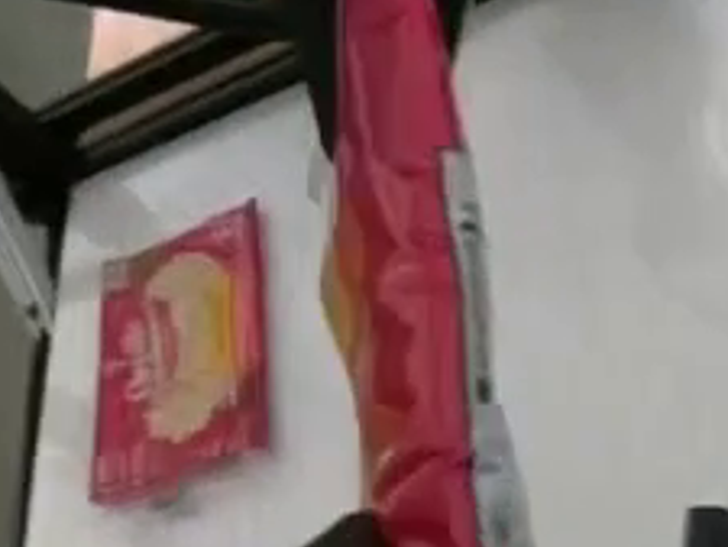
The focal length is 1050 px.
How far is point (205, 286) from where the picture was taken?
0.587 meters

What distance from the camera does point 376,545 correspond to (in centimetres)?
9.4

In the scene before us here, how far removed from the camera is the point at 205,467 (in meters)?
0.525

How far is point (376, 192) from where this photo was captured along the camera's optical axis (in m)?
0.118

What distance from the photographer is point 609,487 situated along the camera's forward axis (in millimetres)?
422

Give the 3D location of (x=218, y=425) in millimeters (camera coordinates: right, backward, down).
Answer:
(-73, -529, 78)

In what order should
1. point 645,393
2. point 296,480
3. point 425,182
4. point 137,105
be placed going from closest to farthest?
point 425,182 → point 645,393 → point 296,480 → point 137,105

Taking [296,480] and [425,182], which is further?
[296,480]

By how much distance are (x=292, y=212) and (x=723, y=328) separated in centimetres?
26.0

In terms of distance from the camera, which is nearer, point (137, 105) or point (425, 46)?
point (425, 46)

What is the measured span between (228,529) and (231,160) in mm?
240

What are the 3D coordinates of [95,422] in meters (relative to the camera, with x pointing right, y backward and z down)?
(-0.151, -0.596, 0.085)

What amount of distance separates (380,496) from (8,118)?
63.1cm

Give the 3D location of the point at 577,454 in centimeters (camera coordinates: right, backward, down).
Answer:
(9.1, -43.6, 7.7)

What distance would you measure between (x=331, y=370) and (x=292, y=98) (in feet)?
0.651

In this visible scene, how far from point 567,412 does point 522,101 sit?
7.23 inches

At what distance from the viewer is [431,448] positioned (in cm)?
9.9

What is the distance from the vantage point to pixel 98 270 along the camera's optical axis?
2.181ft

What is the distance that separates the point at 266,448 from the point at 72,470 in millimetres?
135

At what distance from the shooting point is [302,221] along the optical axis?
593 mm

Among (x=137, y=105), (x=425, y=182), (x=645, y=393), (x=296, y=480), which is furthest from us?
(x=137, y=105)

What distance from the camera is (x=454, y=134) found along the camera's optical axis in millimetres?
120
